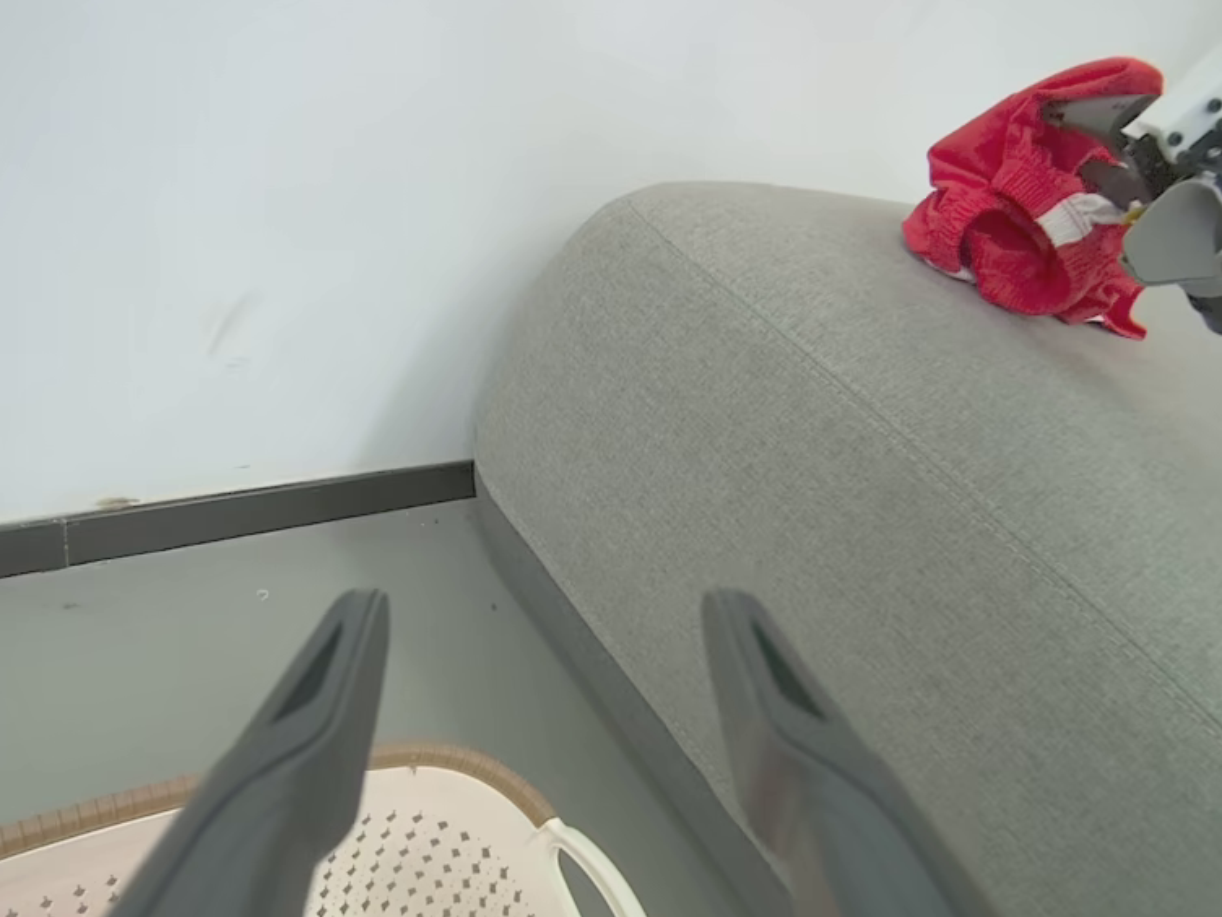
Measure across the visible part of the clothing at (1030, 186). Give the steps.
Real size: about 11.4 cm
Opposite edges: (1022, 313), (1038, 82)
Size in the image = sqrt((1038 - 1022)^2 + (313 - 82)^2) = 232 px
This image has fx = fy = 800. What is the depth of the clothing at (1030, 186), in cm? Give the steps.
Distance from the camera = focal length * real size / size in the image = 800 * 11.4 / 232 = 39.3 cm
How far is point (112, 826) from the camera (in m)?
0.302
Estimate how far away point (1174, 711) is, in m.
0.294
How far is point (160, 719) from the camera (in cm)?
49.0
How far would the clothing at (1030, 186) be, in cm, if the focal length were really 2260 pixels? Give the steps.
Distance from the camera = focal length * real size / size in the image = 2260 * 11.4 / 232 = 111.1 cm
